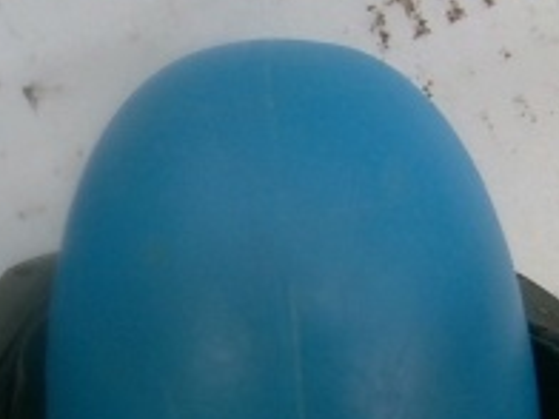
Operator: How far is the spot at column 540, row 52 from me, looking through this camera? Round it. Write numbers in words.
Robot: twenty-two centimetres
Operator: what's the real distance the spot at column 540, row 52 to the spot at column 67, row 158
Round it. Write numbers in words.
Robot: sixteen centimetres
Operator: Quick one: depth of the spot at column 549, row 149? Round it. Write numbers in words.
Robot: twenty-two centimetres
Operator: Let me know the depth of the spot at column 486, row 9. Round it. Write numbers in words.
Robot: twenty-one centimetres
Operator: From this vantage point, how far off is the spot at column 534, row 163? Round it. Write numbers in words.
Robot: twenty-two centimetres
